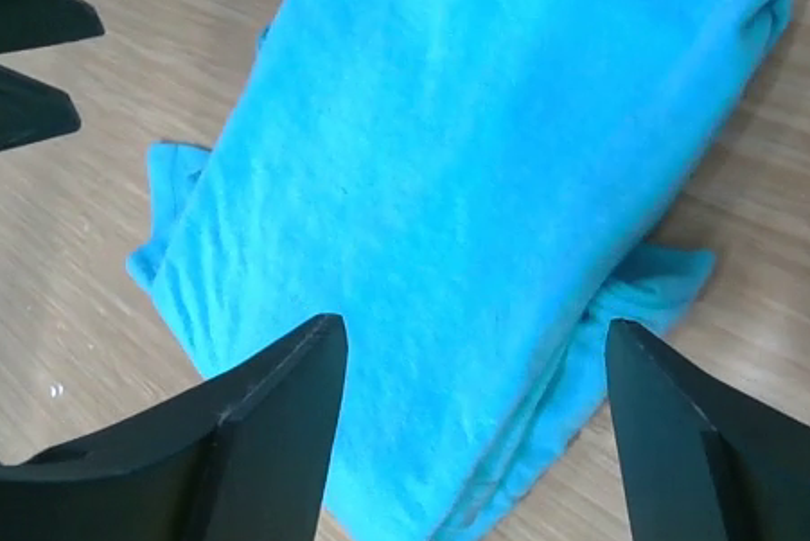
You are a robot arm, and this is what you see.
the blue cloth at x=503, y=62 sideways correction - Right by 9mm.
